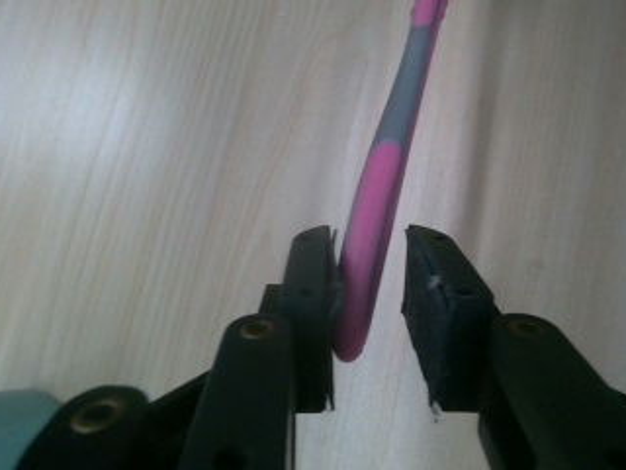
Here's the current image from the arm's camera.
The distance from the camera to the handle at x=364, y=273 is 8.7 centimeters.
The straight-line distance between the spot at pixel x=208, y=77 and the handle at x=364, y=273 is 16.9 centimeters.
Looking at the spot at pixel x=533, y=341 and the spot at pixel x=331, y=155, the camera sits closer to the spot at pixel x=533, y=341.
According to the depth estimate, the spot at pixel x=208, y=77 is 21.6 centimeters from the camera.
